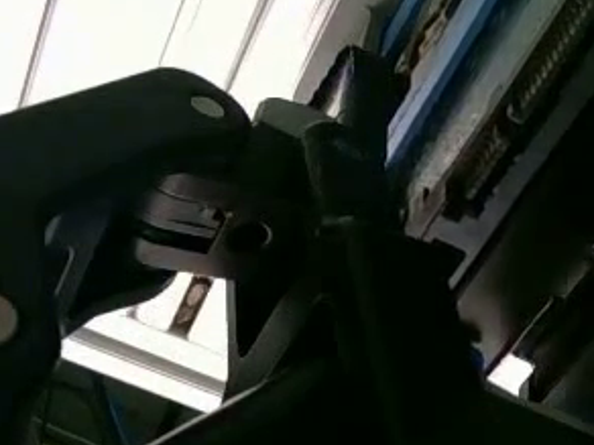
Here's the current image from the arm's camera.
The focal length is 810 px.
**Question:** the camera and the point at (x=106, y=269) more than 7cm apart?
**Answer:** yes

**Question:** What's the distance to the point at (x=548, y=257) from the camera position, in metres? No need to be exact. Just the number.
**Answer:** 0.11

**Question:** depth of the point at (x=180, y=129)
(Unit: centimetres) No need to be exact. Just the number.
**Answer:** 10

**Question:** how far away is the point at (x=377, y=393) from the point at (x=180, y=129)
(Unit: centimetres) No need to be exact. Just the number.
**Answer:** 4

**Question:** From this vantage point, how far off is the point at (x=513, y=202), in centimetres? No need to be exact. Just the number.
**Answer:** 11

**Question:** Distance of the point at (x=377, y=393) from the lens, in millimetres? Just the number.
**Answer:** 75

